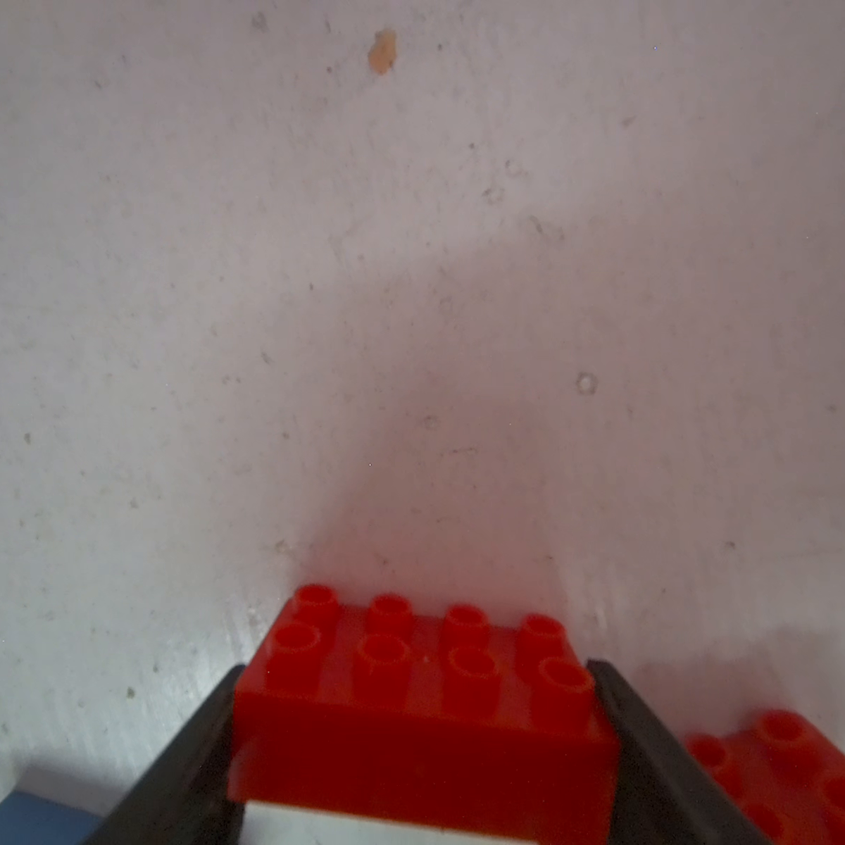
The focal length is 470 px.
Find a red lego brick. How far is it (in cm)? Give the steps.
Position in the image: (424, 720)
Endpoints: (237, 686), (617, 740)
Size in the image = √((617 − 237)² + (740 − 686)²) = 384 px
Physical size ≈ 6.3 cm
Distance = focal length × physical size ÷ size in the image = 470 × 6.3 ÷ 384 = 7.7 cm
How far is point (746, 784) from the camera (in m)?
0.094
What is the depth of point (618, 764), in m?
0.077
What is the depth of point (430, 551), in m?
0.107
